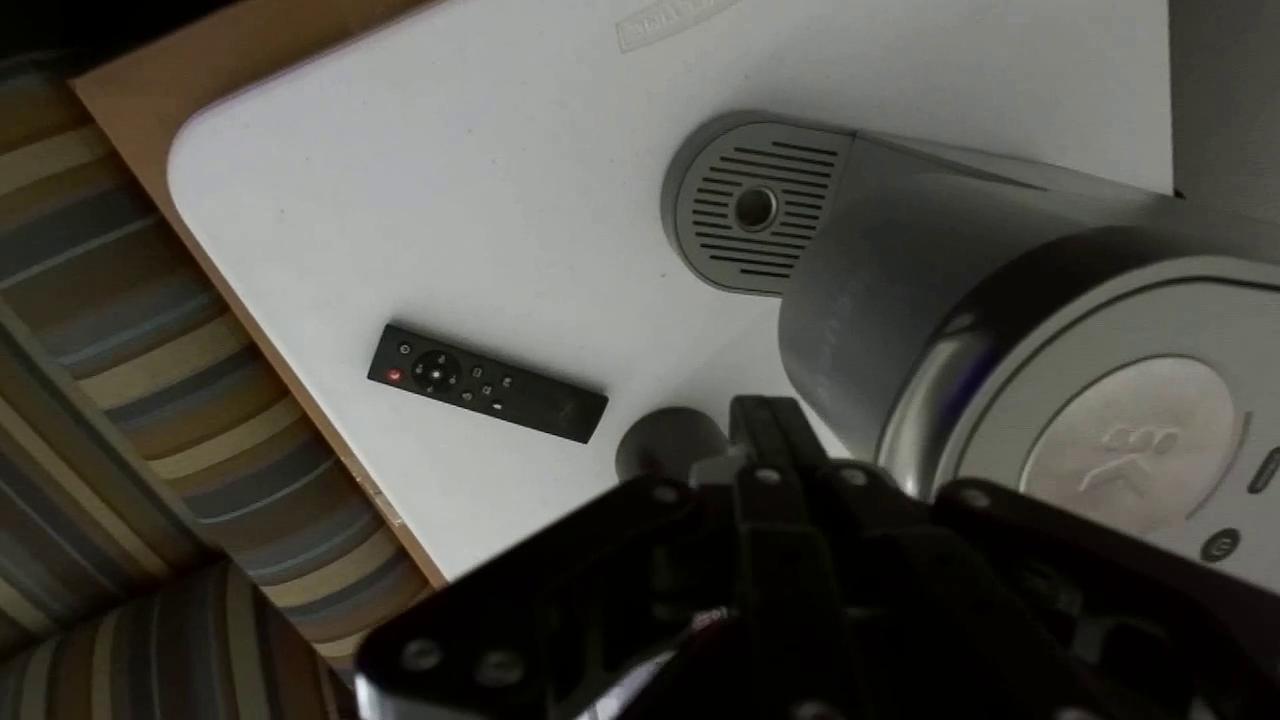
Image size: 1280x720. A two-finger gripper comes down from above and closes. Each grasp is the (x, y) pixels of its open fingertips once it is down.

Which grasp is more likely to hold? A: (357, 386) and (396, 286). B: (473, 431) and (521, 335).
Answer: B

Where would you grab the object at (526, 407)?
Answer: [[477, 420], [509, 344]]

